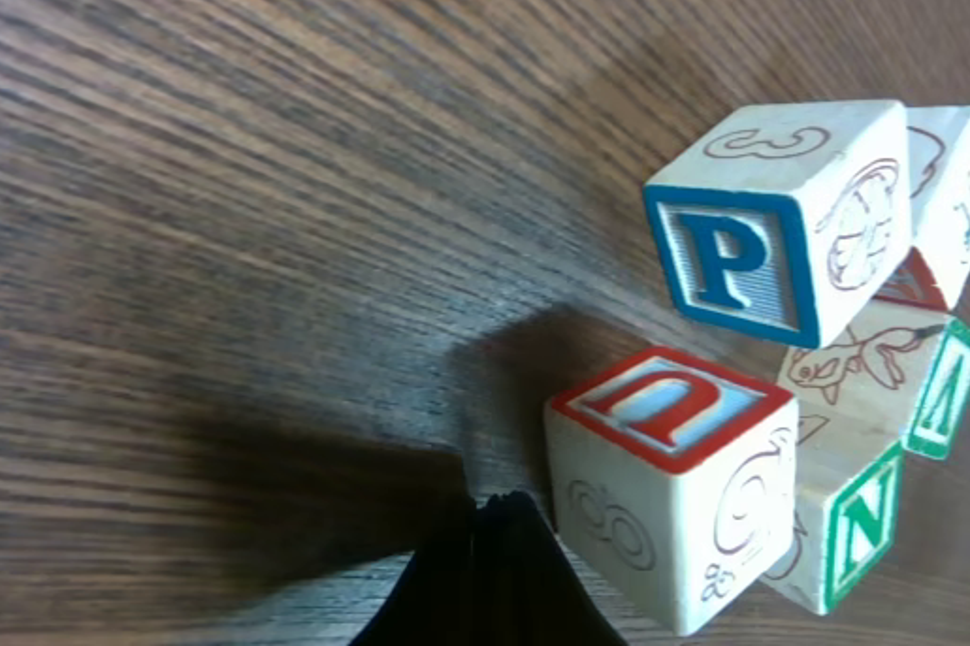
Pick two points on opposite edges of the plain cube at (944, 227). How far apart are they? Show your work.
Actual size ≈ 3.9 cm
Opposite edges: (931, 308), (964, 107)
Apparent size = √((964 − 931)² + (308 − 107)²) = 204 px
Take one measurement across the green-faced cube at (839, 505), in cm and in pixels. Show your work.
Actual size ≈ 4.0 cm
Opposite edges: (815, 610), (860, 420)
Apparent size = √((860 − 815)² + (610 − 420)²) = 195 px
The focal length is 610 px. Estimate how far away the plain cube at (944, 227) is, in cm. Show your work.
Depth = focal length × actual size ÷ apparent size = 610 × 3.9 ÷ 204 = 11.7 cm
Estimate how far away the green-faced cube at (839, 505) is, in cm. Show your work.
Depth = focal length × actual size ÷ apparent size = 610 × 4.0 ÷ 195 = 12.5 cm
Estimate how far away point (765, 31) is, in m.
0.12
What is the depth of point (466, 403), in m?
0.10
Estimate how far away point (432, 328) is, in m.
0.09
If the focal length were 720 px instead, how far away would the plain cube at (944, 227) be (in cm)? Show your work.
Depth = focal length × actual size ÷ apparent size = 720 × 3.9 ÷ 204 = 13.8 cm
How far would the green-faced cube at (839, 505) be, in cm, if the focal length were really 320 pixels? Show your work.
Depth = focal length × actual size ÷ apparent size = 320 × 4.0 ÷ 195 = 6.6 cm
